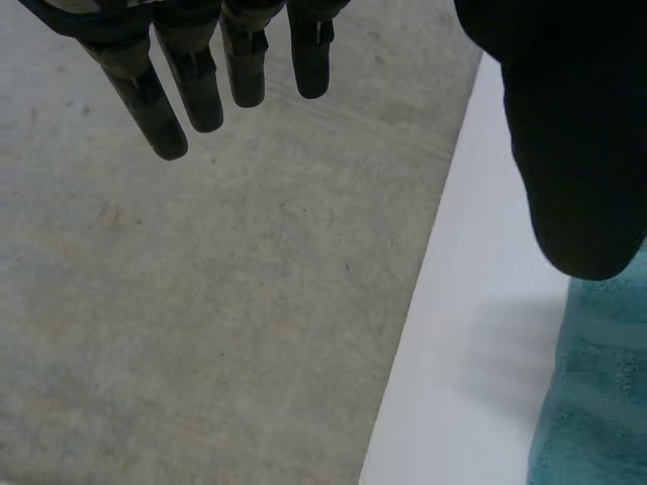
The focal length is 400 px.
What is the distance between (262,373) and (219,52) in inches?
17.35

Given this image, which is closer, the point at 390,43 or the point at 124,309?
the point at 124,309

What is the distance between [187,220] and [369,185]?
0.252m

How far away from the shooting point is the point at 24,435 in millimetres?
456

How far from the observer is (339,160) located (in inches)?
22.06

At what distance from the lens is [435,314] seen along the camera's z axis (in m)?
0.476

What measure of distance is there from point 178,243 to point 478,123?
17.16 inches

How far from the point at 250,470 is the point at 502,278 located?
381mm

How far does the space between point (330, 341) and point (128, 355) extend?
0.252 meters

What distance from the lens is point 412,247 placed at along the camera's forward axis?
564mm

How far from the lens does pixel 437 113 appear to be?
0.596 meters

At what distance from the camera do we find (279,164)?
0.545 meters

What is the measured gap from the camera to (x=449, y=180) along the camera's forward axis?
1.874ft

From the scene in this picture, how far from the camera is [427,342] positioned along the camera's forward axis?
471 mm

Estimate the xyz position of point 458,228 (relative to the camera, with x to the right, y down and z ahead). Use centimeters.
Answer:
(16.8, -2.1, 49.8)

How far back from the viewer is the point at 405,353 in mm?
510

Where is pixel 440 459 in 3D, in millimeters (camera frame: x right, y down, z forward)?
(108, 200, 369)

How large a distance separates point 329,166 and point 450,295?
240 millimetres

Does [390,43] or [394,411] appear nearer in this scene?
[394,411]

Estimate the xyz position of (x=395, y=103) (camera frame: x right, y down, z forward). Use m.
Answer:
(0.105, -0.211, 0.586)
